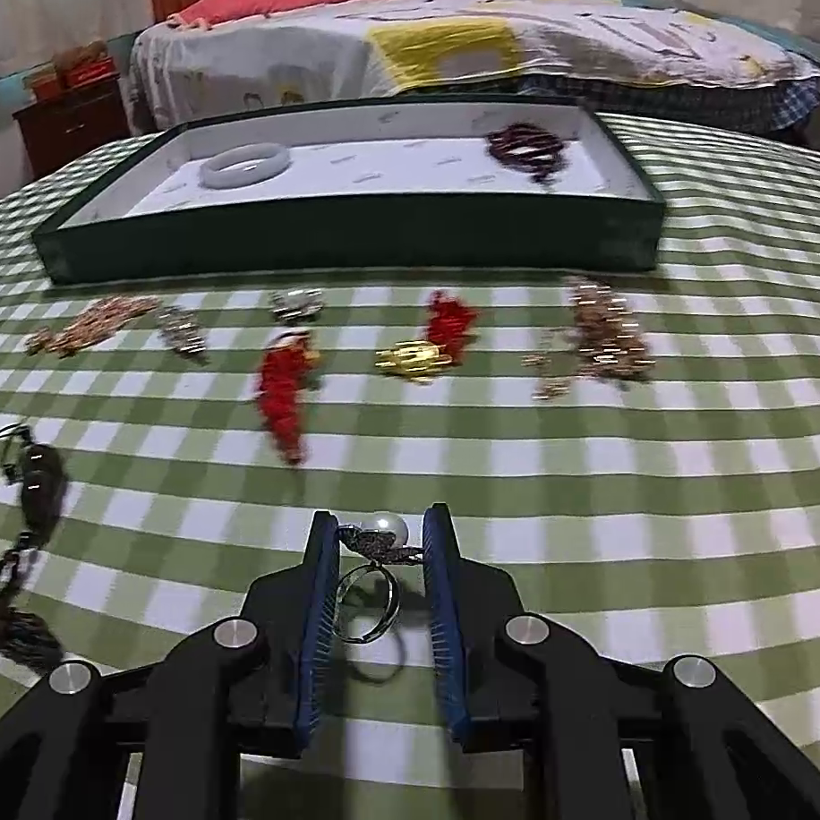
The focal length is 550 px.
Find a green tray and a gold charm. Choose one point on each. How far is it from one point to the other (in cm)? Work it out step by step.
Green tray: pixel (339, 240), depth ~ 24.0 cm
Gold charm: pixel (415, 358), depth ~ 19.0 cm
Offset across the image ~ 6.4 cm
Depth offset = 24.0 - 19.0 = 5.0 cm
Straight-line distance = sqrt(offset across the image**2 + depth offset**2) = sqrt(6.4**2 + 5.0**2) = 8.1 cm
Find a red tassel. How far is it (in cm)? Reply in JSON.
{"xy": [286, 388], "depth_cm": 17.8}
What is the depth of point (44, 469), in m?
0.157
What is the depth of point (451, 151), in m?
0.363
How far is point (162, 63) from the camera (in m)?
1.522
